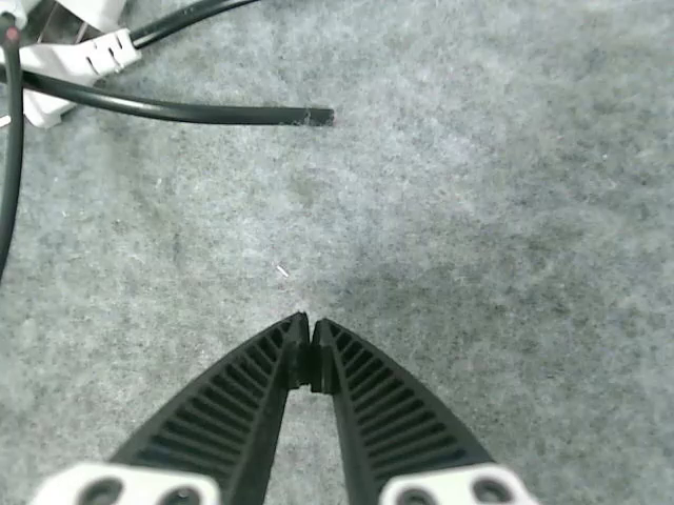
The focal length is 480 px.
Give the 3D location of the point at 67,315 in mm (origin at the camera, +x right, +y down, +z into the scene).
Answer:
(-87, 23, 159)

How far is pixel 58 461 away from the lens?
154 millimetres

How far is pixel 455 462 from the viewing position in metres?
0.077

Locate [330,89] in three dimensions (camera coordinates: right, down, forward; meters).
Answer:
(0.000, -0.051, 0.156)

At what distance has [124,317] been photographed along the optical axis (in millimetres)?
156

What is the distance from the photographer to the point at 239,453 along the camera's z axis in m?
0.079

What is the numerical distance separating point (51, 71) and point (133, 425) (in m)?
0.118

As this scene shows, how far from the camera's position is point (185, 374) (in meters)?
0.152

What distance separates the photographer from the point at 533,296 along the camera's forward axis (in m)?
0.141

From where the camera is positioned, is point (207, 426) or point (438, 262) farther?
point (438, 262)

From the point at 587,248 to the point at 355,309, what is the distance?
7.0 cm

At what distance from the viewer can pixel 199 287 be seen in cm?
15.4

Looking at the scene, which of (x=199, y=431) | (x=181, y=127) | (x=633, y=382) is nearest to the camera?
(x=199, y=431)

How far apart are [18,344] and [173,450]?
11.3 centimetres

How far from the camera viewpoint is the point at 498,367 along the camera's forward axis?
140 millimetres

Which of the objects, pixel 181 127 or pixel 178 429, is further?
pixel 181 127

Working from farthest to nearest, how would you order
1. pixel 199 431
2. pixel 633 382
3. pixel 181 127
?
1. pixel 181 127
2. pixel 633 382
3. pixel 199 431

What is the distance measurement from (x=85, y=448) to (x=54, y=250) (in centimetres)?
6.6

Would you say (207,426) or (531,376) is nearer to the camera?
(207,426)

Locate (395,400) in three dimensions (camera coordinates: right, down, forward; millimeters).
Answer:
(12, 30, 92)

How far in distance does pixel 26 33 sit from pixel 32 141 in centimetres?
3.6

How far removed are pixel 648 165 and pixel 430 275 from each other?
0.070 metres

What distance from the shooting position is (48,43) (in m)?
0.158
